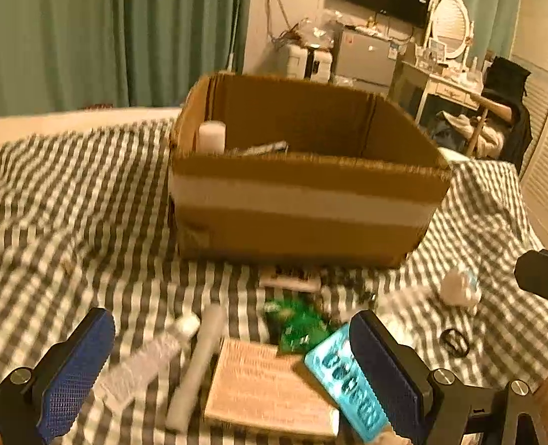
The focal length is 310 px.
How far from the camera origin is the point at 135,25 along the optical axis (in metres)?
1.651

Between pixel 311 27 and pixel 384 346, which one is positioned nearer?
pixel 384 346

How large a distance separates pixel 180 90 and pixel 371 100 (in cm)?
199.0

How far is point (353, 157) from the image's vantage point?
0.496 m

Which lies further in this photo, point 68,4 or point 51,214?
point 68,4

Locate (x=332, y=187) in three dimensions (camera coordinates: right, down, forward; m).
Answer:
(0.050, -0.030, 0.261)

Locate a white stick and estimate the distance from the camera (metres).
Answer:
(196, 375), 0.227 metres

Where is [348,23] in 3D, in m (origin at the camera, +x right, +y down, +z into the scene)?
(0.528, -1.279, 1.673)

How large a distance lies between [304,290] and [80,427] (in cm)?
24.5

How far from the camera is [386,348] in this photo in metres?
0.088

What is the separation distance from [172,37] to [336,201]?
2115 mm

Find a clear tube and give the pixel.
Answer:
(148, 365)

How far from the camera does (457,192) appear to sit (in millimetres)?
493

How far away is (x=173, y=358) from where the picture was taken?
0.793ft

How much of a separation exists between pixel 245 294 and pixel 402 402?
0.246 metres

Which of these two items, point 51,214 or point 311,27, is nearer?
point 51,214

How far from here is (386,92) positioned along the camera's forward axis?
1791mm

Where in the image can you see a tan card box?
(269, 390)

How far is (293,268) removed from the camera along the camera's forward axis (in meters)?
0.339

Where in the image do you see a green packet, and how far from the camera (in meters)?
(296,325), 0.267 meters

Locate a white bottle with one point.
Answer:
(212, 136)

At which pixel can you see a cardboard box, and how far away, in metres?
[304,209], 0.274 metres

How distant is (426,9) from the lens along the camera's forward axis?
5.489ft
